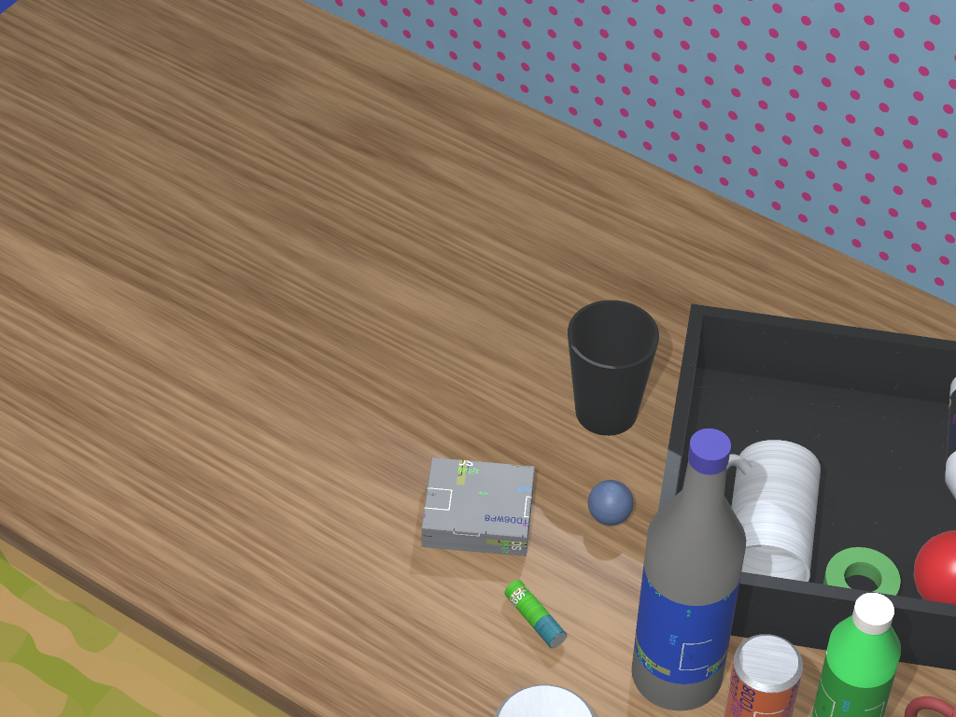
<question>How far should the jaws open to grab the cup at (611, 345)? Reply in plain English.</question>
<answer>0.07m or so.</answer>
<question>What is the longest dimension of the cup at (611, 345)? Reply in plain English.</question>
<answer>Around 0.12m, longest side.</answer>
<question>check: width of the ball < 0.023m?</question>
<answer>No</answer>
